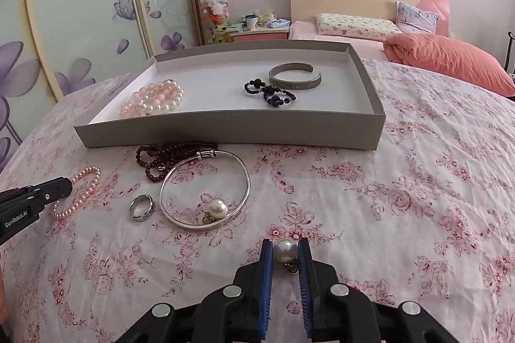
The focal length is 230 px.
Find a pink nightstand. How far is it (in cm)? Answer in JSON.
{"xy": [263, 33], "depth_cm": 156.4}
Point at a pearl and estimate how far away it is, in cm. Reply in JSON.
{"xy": [285, 249], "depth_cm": 11.9}
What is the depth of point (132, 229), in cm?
14.0
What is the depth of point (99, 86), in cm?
36.5
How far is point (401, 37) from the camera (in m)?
0.933
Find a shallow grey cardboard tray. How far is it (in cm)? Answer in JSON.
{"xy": [272, 125], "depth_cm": 17.1}
